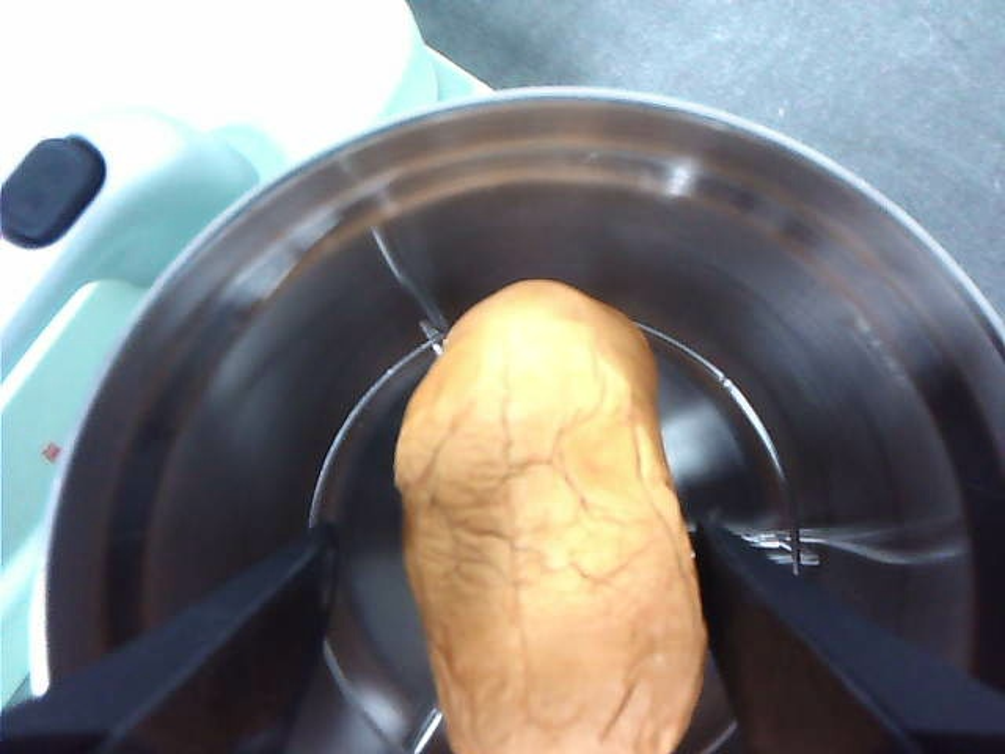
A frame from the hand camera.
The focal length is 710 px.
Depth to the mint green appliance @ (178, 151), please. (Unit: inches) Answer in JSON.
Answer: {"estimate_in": 5.7}
